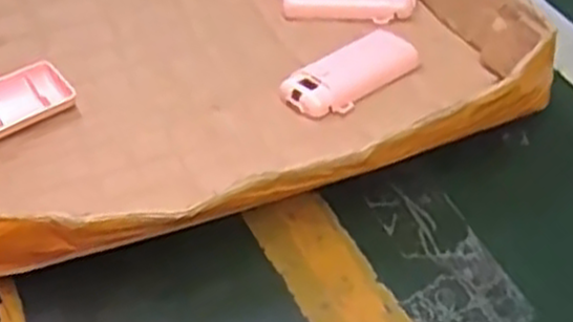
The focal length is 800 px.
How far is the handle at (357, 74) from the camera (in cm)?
53.0
